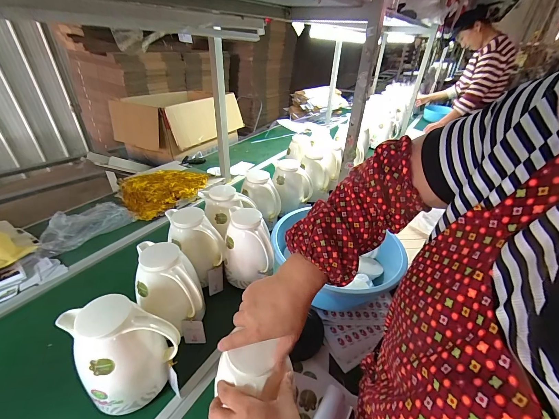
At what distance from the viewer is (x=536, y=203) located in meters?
0.210

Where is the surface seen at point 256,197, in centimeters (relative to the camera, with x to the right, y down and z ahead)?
(-8.0, -4.1, 91.1)

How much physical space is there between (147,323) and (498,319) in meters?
0.486

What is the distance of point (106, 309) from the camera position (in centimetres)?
45.3

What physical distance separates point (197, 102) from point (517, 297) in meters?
1.720

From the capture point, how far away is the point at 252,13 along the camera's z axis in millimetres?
702

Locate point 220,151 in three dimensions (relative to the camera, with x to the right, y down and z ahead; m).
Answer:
(-0.274, -0.270, 1.223)

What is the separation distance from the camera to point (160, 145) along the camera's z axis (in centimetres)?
144.1

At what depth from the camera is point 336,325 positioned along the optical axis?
660mm

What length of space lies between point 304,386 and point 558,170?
543 mm

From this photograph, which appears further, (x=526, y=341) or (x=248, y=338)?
(x=248, y=338)

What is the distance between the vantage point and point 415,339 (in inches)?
10.26

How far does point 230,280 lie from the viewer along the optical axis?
75.4cm

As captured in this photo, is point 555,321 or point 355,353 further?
point 355,353

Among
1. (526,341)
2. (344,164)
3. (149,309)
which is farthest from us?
(344,164)

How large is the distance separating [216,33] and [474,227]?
27.93 inches

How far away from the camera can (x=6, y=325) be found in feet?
2.192

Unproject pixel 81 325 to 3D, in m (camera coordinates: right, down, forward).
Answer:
(-0.315, 0.184, 0.416)

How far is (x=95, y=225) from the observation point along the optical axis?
916mm

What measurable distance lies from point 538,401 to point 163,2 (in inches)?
29.53

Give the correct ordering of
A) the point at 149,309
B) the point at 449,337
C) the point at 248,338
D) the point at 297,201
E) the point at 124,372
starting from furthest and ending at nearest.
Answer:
the point at 297,201, the point at 149,309, the point at 124,372, the point at 248,338, the point at 449,337

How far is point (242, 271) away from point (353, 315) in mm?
315

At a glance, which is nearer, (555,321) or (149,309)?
(555,321)
